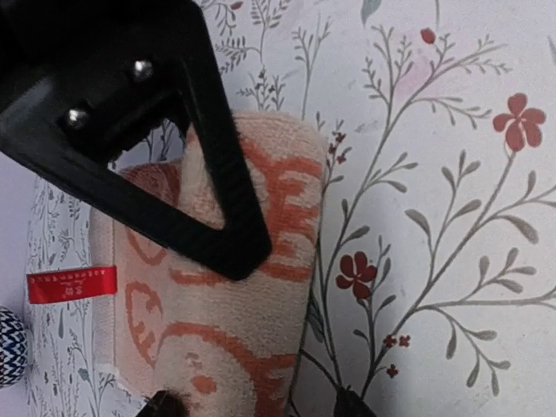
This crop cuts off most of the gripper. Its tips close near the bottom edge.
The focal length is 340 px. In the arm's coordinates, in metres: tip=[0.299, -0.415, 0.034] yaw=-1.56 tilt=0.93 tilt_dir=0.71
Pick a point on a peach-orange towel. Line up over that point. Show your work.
Peach-orange towel: pixel (194, 334)
Spot straight below the gripper: (256, 407)
Error right in the picture ≈ -0.008 m
Error up in the picture ≈ 0.023 m
Picture right, in the arm's axes = (cos(yaw), sin(yaw)) = (cos(-1.56), sin(-1.56)) = (0.011, -1.000)
Picture up, in the arm's axes = (-sin(yaw), cos(yaw)) = (1.000, 0.011)
Move = error right × picture right + error up × picture up = -0.008 × (0.011, -1.000) + 0.023 × (1.000, 0.011) = (0.023, 0.008) m
Target = tip + move = (0.299, -0.415) + (0.023, 0.008) = (0.322, -0.407) m
Distance to move = √(0.023² + 0.008²) = 0.024 m
Lined up to begin with (within 0.02 m)? 0.024 ≥ 0.02, so no
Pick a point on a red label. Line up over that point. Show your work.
Red label: pixel (54, 287)
Spot straight below the gripper: (256, 407)
Error right in the picture ≈ -0.102 m
Error up in the picture ≈ 0.037 m
Picture right, in the arm's axes = (cos(yaw), sin(yaw)) = (cos(-1.56), sin(-1.56)) = (0.011, -1.000)
Picture up, in the arm's axes = (-sin(yaw), cos(yaw)) = (1.000, 0.011)
Move = error right × picture right + error up × picture up = -0.102 × (0.011, -1.000) + 0.037 × (1.000, 0.011) = (0.036, 0.102) m
Target = tip + move = (0.299, -0.415) + (0.036, 0.102) = (0.335, -0.313) m
Distance to move = √(0.036² + 0.102²) = 0.108 m
Lined up to begin with (within 0.02 m)? 0.108 ≥ 0.02, so no
